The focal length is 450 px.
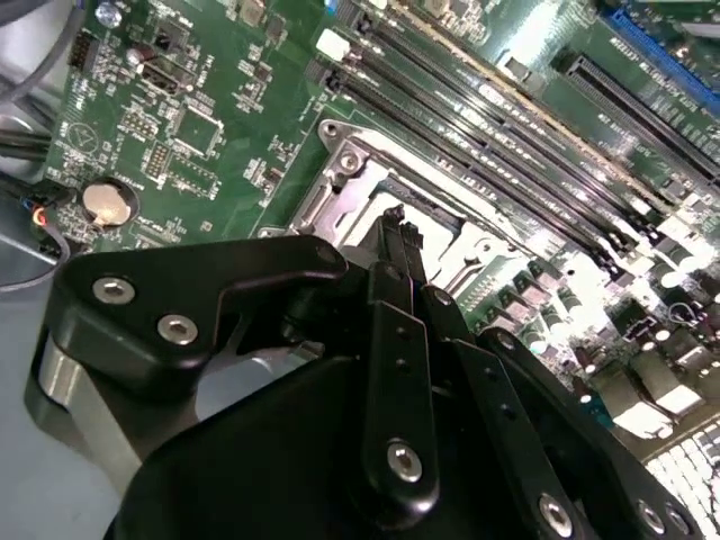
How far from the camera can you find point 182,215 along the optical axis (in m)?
0.198

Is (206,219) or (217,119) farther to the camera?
(206,219)

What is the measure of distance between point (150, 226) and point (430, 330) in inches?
5.89

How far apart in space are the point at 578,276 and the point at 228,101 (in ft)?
0.559

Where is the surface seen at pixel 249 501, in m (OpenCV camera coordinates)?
(-0.014, 0.030, 0.057)

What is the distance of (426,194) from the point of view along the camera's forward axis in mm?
180

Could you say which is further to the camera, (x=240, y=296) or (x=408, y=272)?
(x=408, y=272)

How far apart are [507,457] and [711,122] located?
6.68 inches

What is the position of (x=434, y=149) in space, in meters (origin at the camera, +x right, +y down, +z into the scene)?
(0.030, -0.047, 0.174)

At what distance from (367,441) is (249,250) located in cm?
5.2

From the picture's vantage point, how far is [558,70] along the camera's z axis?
158 mm

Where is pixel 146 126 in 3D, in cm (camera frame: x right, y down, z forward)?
(-8.5, -5.7, 17.8)

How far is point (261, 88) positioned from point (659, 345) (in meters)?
0.224

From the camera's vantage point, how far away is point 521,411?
0.279 feet

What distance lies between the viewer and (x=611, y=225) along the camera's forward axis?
187 millimetres

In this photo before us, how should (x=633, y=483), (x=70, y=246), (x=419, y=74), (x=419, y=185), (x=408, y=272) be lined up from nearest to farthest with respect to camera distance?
(x=633, y=483), (x=408, y=272), (x=419, y=74), (x=419, y=185), (x=70, y=246)

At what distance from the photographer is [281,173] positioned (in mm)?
186

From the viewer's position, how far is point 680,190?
0.180 metres

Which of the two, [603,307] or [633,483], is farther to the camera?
[603,307]

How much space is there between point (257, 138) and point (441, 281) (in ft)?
0.331

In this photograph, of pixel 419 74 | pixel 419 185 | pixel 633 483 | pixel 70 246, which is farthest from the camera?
pixel 70 246

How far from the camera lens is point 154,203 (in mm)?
196

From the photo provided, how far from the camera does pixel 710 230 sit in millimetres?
190
